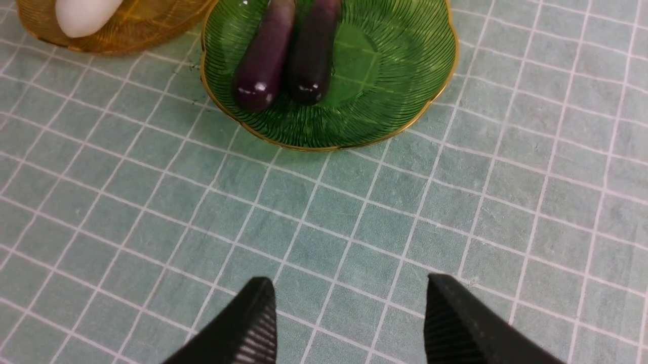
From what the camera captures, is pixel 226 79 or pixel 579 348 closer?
pixel 579 348

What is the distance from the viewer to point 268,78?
434 mm

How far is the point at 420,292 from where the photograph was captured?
1.256 feet

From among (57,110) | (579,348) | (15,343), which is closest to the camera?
(579,348)

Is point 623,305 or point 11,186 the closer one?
point 623,305

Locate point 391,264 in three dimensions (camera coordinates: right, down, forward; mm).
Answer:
(49, 64, 394)

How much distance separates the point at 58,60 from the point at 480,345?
564mm

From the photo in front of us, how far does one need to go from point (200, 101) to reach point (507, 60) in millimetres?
317

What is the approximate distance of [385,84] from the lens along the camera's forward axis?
46.6 cm

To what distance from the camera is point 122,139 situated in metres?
0.46

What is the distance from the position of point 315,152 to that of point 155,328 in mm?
207

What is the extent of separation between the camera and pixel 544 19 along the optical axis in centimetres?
48.7

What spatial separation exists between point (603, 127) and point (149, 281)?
0.44m

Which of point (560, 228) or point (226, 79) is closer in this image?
point (560, 228)

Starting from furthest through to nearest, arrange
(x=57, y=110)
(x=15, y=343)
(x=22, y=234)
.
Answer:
(x=57, y=110)
(x=22, y=234)
(x=15, y=343)

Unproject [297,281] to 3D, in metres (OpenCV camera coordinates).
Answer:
(-0.031, 0.078, 0.394)

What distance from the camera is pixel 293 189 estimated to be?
42.7cm

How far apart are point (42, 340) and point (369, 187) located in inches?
12.21

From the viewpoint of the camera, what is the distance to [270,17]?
1.529 feet

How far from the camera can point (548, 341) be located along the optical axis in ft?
1.19

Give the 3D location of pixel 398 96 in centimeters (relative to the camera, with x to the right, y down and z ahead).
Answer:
(6.4, -9.4, 45.7)

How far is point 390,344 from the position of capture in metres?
0.37

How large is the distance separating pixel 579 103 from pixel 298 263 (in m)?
0.31
